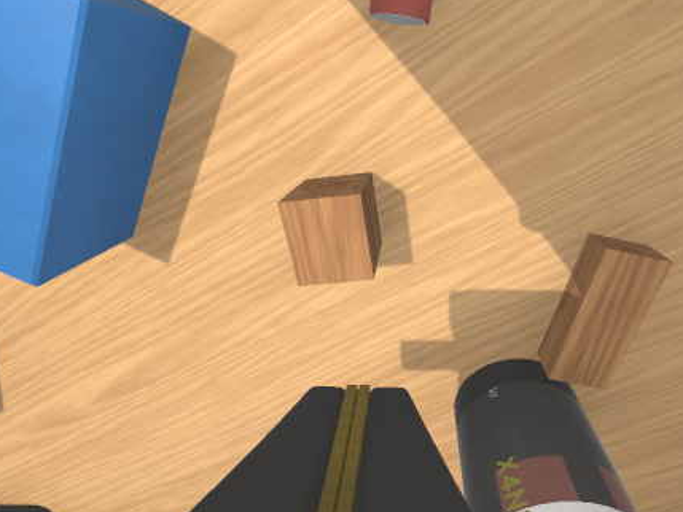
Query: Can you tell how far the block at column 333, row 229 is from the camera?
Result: 5 in.
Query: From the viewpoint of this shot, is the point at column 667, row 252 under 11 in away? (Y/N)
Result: Y.
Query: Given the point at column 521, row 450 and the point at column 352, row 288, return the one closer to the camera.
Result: The point at column 521, row 450.
